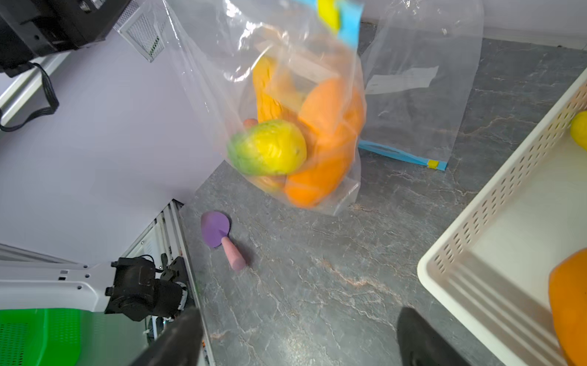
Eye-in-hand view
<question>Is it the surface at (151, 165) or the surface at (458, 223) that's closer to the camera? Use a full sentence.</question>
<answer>In this photo, of the surface at (151, 165) and the surface at (458, 223), the one closer to the camera is the surface at (458, 223).</answer>
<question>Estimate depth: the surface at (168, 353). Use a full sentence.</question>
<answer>The camera is separated from the surface at (168, 353) by 73 millimetres.</answer>
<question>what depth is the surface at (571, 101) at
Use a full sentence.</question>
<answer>Looking through the camera, the surface at (571, 101) is about 261 millimetres away.</answer>
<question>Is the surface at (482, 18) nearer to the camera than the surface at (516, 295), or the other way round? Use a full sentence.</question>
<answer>In the comparison between the surface at (516, 295) and the surface at (482, 18), the closer to the camera is the surface at (516, 295).</answer>
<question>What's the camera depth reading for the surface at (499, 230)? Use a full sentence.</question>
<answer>From the lens, the surface at (499, 230) is about 292 millimetres away.</answer>
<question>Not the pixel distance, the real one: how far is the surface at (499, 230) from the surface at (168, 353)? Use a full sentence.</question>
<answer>The estimated distance from the surface at (168, 353) to the surface at (499, 230) is 357 millimetres.</answer>
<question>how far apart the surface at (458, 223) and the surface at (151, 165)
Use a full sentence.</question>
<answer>The distance of the surface at (458, 223) from the surface at (151, 165) is about 701 millimetres.</answer>
